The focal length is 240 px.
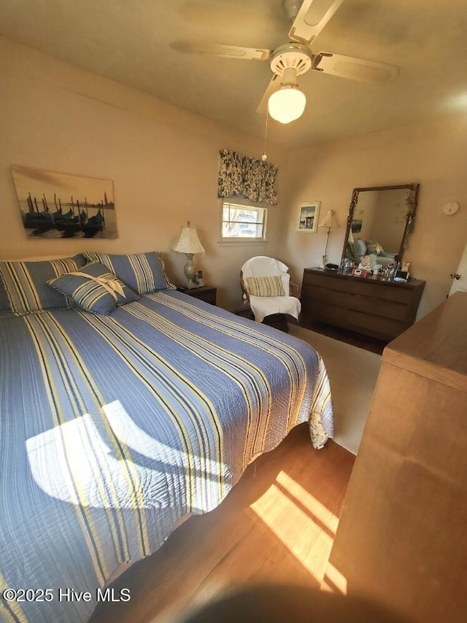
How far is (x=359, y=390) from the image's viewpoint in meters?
2.16

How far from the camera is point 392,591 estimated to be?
0.79m

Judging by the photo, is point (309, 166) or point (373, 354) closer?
point (373, 354)

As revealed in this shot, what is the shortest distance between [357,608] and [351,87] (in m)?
3.12

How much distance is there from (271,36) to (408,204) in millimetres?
2210

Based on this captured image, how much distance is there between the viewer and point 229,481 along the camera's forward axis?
957 mm

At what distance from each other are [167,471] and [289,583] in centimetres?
74

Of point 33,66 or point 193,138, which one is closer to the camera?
point 33,66

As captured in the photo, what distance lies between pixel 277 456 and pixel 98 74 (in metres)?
3.19

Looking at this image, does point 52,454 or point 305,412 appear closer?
point 52,454

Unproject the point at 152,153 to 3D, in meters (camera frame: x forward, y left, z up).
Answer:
(2.46, 0.81, 1.59)

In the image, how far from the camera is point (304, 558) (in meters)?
1.02

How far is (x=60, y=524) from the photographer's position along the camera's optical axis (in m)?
0.55

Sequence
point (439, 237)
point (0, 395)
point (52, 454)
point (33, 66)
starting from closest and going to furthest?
1. point (52, 454)
2. point (0, 395)
3. point (33, 66)
4. point (439, 237)

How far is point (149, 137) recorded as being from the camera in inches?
94.5

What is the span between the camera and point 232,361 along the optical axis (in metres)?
1.12

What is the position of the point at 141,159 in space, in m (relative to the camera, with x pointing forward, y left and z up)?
(2.40, 0.90, 1.50)

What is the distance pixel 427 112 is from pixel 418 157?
41 cm

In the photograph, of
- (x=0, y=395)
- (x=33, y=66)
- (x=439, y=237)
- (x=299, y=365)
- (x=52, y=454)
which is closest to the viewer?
(x=52, y=454)

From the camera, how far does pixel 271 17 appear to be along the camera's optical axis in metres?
1.38

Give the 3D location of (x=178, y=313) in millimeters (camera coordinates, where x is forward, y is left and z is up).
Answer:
(1710, 385, -13)

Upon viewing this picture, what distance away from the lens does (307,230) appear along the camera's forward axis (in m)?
3.66

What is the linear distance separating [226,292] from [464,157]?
292cm
